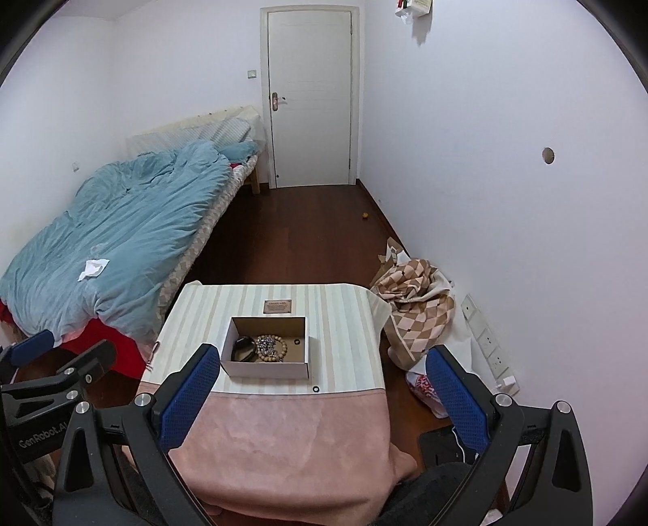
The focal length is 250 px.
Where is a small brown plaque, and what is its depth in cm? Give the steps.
Pixel: (273, 306)
Edges: (264, 306), (291, 306)
Apparent span = 291 - 264 = 27 px
Actual span ≈ 7.5 cm
Distance = focal length × actual span / apparent span = 250 × 7.5 / 27 = 69.4 cm
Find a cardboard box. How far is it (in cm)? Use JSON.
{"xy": [293, 327], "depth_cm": 56.7}
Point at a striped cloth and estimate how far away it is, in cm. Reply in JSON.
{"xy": [347, 317], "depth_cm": 63.8}
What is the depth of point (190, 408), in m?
0.077
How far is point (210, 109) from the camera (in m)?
1.873
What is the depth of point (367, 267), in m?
1.512
